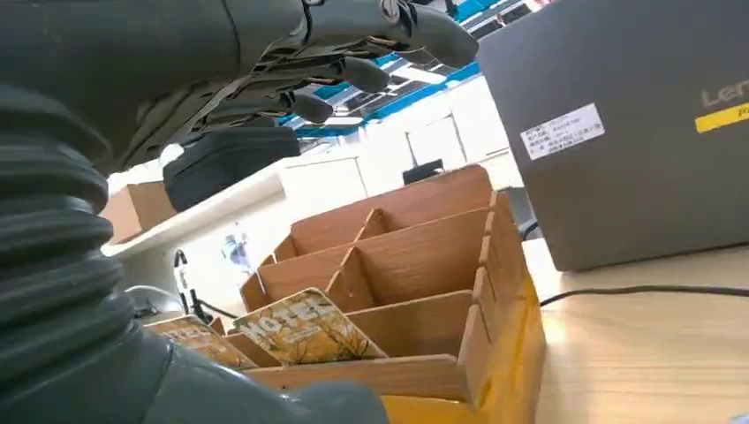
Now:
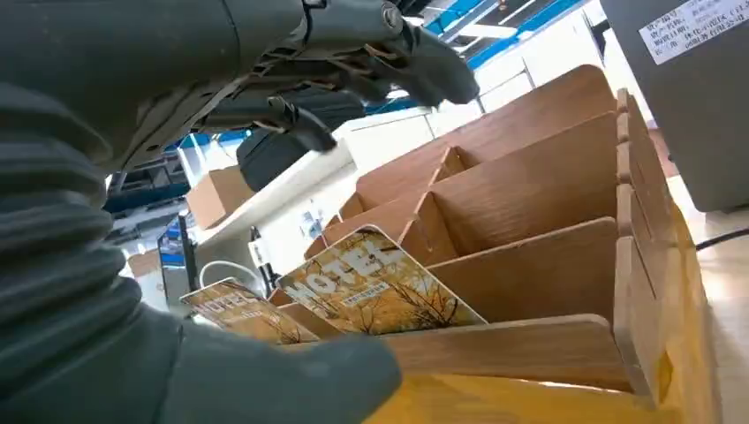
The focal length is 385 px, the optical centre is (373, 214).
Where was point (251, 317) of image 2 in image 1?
[200, 347]
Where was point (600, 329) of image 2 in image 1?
[451, 364]
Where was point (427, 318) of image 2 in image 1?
[346, 353]
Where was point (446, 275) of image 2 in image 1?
[362, 322]
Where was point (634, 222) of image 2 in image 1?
[483, 294]
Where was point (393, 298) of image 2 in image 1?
[323, 337]
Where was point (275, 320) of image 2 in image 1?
[221, 350]
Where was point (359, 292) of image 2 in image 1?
[298, 332]
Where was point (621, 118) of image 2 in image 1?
[489, 215]
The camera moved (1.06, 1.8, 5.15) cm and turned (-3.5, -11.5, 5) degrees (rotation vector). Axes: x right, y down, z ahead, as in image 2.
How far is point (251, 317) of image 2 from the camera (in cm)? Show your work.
Same point in image 1: (200, 347)
Lens distortion: small
Corrected for the turn = (200, 347) rotated by (3.5, 11.5, -5) degrees = (298, 324)
Parallax in x = 298 − 251 = 47 px
Pixels from centre = 298 − 373 = -75 px
Depth = (focal length × move right − pixels from centre × move ahead) / parallax = (385 × 1.06 − (-75) × 5.15) / 47 = (408.1 − (-386.25)) / 47 = 794.35 / 47 = 16.9 cm
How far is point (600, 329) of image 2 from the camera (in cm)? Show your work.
Same point in image 1: (451, 364)
Lens distortion: small
Corrected for the turn = (451, 364) rotated by (3.5, 11.5, -5) degrees = (546, 335)
Parallax in x = 546 − 600 = -54 px
Pixels from centre = 546 − 373 = 173 px
Depth = (focal length × move right − pixels from centre × move ahead) / parallax = (385 × 1.06 − 173 × 5.15) / (-54) = (408.1 − 890.95) / (-54) = -482.85 / (-54) = 8.9 cm
